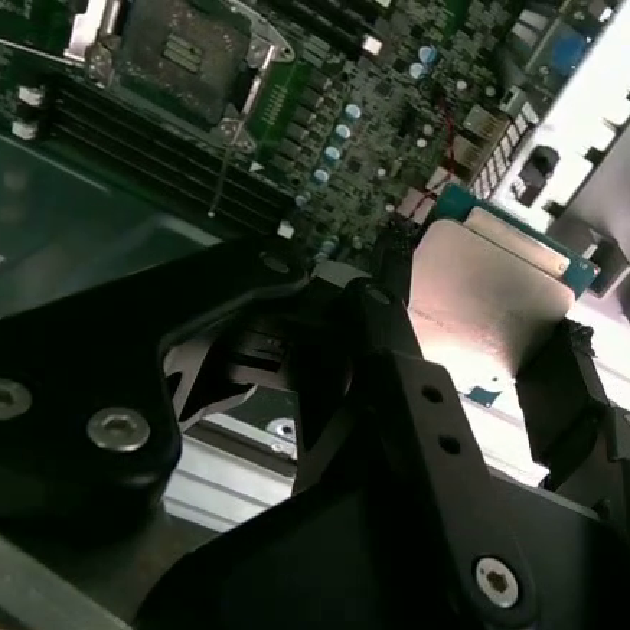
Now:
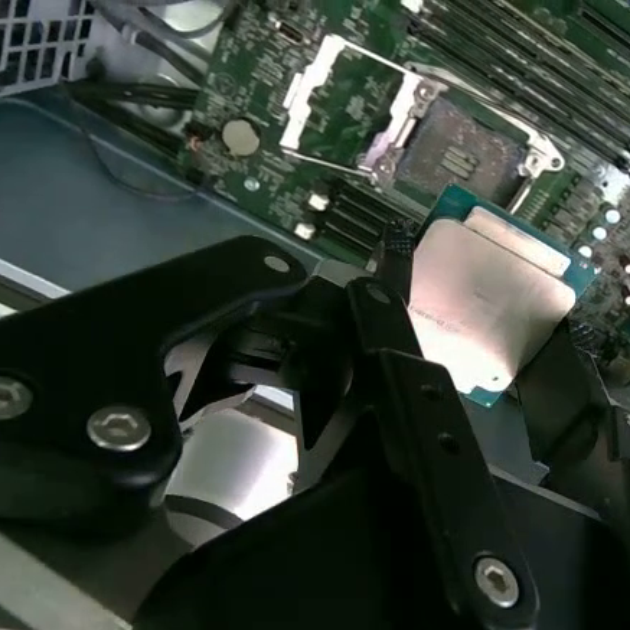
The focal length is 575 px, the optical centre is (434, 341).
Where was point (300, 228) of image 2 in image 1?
[16, 127]
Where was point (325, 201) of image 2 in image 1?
[37, 95]
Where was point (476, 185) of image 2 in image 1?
[206, 80]
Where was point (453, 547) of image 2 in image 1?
on the gripper
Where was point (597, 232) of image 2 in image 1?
[340, 130]
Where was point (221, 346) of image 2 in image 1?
on the gripper
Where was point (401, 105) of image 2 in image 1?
out of view
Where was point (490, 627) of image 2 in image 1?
on the gripper
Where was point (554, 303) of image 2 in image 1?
moved
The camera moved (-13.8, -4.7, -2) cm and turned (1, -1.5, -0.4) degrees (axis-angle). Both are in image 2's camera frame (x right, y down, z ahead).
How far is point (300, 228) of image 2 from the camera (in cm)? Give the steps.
Same point in image 1: (16, 127)
Lens distortion: too large to triangulate
Depth by eye ≈ 33.3 cm
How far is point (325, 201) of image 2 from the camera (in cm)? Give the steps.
Same point in image 1: (37, 95)
Lens distortion: too large to triangulate
Depth by eye ≈ 32.5 cm
